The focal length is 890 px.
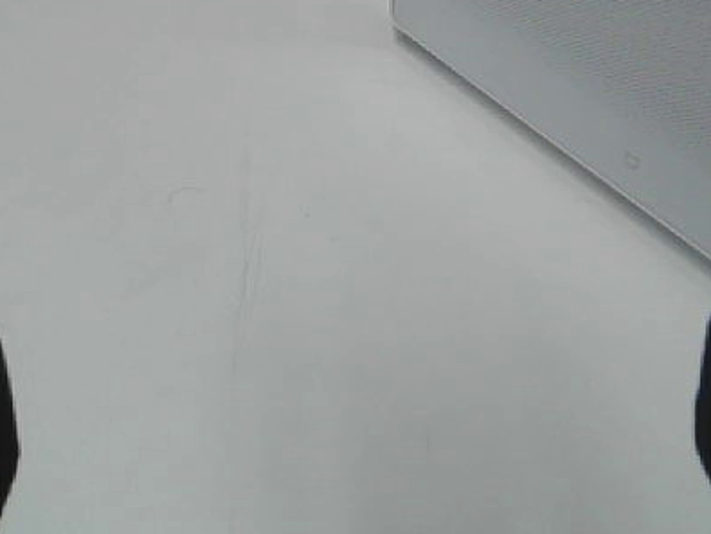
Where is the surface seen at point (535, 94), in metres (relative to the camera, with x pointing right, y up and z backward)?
(0.096, 0.092, -0.468)

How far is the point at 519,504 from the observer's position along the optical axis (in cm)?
37.6

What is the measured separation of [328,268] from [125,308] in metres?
0.100

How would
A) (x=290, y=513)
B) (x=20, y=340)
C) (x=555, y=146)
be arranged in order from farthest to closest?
(x=555, y=146) → (x=20, y=340) → (x=290, y=513)

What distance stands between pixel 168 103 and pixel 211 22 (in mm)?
76

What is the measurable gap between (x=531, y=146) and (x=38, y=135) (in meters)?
0.278

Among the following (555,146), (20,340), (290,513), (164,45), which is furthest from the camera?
(164,45)

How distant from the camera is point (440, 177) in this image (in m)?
0.479

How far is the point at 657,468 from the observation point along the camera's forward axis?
383 millimetres

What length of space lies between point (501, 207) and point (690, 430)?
0.463 feet

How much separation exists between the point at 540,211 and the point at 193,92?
0.215 metres

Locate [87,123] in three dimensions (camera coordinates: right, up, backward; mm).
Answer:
(-154, 83, -507)

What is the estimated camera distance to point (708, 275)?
0.439 metres

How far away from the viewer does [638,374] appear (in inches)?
16.10

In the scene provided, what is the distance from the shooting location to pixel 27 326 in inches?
16.91

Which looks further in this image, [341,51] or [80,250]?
[341,51]

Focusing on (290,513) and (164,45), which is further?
(164,45)

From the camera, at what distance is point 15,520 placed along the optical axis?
0.377 meters

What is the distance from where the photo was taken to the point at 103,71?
1.750 feet

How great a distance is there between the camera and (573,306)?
0.430 m

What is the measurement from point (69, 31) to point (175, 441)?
29.4 centimetres

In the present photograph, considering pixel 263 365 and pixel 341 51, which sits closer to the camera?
pixel 263 365

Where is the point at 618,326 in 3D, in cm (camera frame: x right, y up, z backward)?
(12.3, -2.7, -42.3)
